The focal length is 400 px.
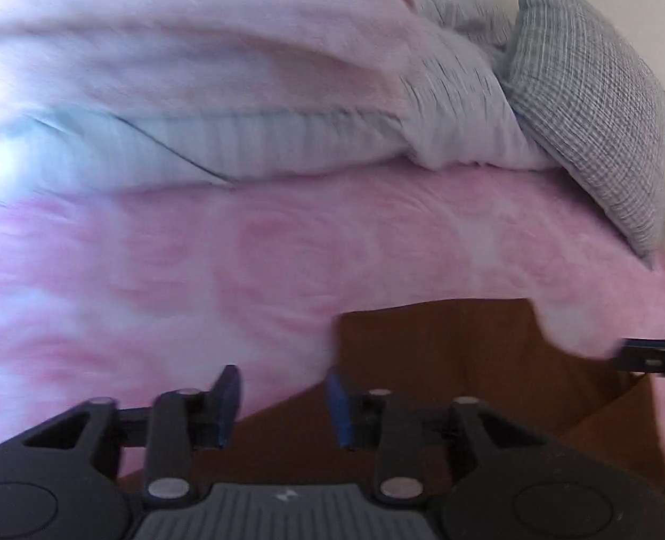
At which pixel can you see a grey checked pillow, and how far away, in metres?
(590, 116), 0.420 metres

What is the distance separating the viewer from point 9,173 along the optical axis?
17.3 cm

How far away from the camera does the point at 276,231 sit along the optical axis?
0.27 m

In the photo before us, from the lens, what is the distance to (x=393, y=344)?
0.23 meters

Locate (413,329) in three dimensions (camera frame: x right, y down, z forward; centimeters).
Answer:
(5.2, 3.8, 24.6)

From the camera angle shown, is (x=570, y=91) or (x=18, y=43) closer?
(x=18, y=43)

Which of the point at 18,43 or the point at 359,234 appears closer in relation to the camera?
the point at 18,43

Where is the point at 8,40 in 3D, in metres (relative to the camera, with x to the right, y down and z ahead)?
(-0.163, -0.123, 0.126)

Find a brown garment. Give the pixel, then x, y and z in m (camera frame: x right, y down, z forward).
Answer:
(457, 360), at (0.082, 0.058, 0.243)

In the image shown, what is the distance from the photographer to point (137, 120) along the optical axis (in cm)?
19.8

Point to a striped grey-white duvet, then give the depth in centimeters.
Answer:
(243,147), 24.8 centimeters

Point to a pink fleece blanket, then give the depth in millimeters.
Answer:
(243, 270), 238 millimeters

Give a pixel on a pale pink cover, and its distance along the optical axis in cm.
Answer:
(138, 19), 15.5 cm

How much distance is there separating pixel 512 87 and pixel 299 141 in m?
0.32

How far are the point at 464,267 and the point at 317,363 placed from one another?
0.536 ft

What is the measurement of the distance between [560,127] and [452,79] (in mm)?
206

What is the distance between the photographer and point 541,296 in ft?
1.09

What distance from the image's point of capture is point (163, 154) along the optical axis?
0.22 m

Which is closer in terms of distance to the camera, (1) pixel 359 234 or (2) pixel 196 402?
(2) pixel 196 402

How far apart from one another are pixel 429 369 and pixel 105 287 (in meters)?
0.20

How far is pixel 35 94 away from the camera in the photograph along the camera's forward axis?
156mm

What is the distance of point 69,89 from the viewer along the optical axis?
16.6 centimetres
